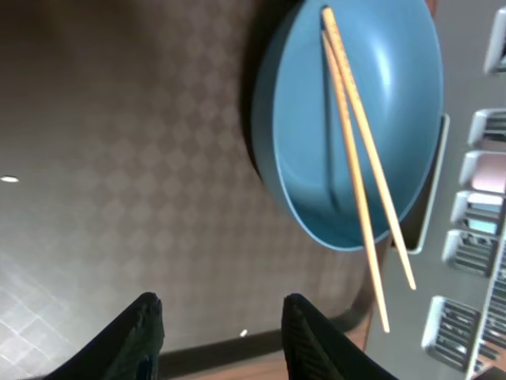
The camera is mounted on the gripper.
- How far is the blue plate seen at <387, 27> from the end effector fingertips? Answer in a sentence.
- The blue plate seen at <387, 27> is 11.1 inches away.
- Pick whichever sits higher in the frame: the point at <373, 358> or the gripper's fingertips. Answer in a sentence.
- In the frame, the gripper's fingertips appear higher than the point at <373, 358>.
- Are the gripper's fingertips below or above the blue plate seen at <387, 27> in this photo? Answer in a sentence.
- In the photo, the gripper's fingertips are below the blue plate seen at <387, 27>.
